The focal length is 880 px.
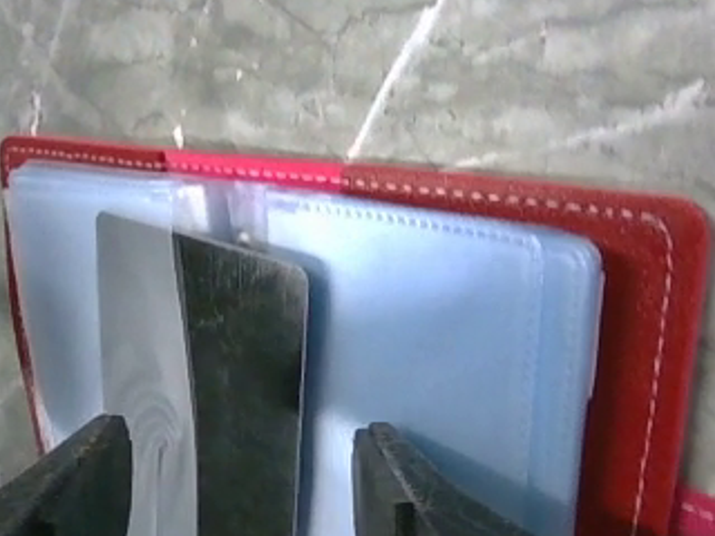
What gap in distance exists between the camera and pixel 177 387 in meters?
0.170

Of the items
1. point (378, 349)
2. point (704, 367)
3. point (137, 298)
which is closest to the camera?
point (704, 367)

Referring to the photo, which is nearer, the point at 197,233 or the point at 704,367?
the point at 704,367

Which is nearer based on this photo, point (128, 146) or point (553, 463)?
point (553, 463)

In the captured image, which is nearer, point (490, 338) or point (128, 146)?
point (490, 338)

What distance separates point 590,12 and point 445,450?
0.219 feet

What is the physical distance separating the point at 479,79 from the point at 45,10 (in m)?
0.106

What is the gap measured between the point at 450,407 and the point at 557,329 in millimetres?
23

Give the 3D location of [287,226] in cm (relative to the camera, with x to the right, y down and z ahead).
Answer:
(-1.2, -0.7, 15.1)

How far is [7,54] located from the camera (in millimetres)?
201

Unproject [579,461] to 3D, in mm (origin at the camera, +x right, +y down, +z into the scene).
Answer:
(32, 28, 129)

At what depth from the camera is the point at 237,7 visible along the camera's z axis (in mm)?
158

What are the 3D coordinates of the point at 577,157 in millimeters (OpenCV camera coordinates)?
(30, -15, 127)

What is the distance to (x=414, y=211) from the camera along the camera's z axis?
0.138m

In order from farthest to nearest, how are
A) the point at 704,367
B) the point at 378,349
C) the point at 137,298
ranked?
the point at 137,298
the point at 378,349
the point at 704,367

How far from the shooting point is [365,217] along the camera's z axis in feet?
0.464

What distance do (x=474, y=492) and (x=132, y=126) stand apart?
0.102 meters

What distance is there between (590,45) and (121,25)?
0.097 m

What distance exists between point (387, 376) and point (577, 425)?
0.105ft

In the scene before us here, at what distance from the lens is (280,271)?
14.8 cm

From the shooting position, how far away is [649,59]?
0.390 ft

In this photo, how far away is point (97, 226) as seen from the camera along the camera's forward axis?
175mm

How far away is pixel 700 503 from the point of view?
12.6cm
